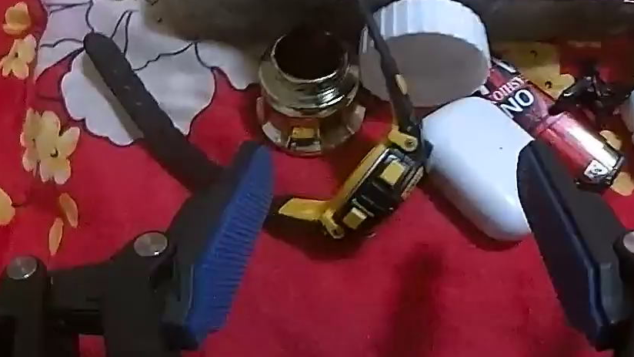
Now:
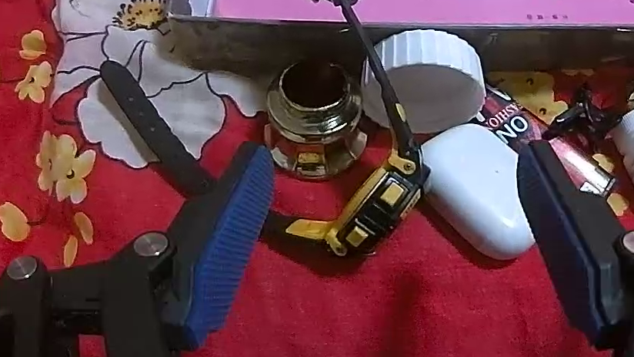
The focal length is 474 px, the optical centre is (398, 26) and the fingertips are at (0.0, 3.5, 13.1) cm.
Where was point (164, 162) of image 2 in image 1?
[150, 139]
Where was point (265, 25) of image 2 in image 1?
out of view
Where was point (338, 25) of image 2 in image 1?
out of view
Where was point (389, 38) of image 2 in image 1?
[389, 6]
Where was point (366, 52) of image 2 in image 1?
[364, 20]
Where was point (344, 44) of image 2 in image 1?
[340, 11]
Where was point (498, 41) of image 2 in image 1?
[503, 9]
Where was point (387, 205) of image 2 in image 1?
[387, 185]
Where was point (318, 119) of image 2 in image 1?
[314, 92]
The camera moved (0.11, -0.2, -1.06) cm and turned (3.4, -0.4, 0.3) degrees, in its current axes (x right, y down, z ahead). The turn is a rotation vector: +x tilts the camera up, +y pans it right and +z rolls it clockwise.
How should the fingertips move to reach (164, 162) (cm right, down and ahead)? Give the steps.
Same point in image 1: (150, 139)
Lens distortion: large, but it mostly cancels out here
Without the rotation = (150, 139) rotated by (-3.4, 0.4, -0.3) degrees = (151, 170)
Shift in x = 151 - 164 = -13 px
Pixels from centre = 151 - 398 = -247 px
Depth = (focal length * move right - pixels from centre * move ahead) / shift = (474 * 0.11 - (-247) * (-1.06)) / (-13) = (52.14 - 261.82) / (-13) = -209.68 / (-13) = 16.1 cm
Right of the camera ≈ -9.0 cm
Down from the camera ≈ 5.2 cm
From the fingertips = (right, down, depth) - fingertips = (-9.0, 5.2, 16.1) - (0.0, 3.5, 13.1) = (-9.0, 1.7, 3.0) cm
Between the fingers? no
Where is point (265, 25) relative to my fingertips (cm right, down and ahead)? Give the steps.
Same point in image 1: out of view, so can't triangulate
Depth by eye ≈ 17.6 cm
Right of the camera ≈ -5.1 cm
Down from the camera ≈ -0.1 cm
From the fingertips = (right, down, depth) - fingertips = (-5.1, -0.1, 17.6) - (0.0, 3.5, 13.1) = (-5.1, -3.6, 4.5) cm
Between the fingers? no
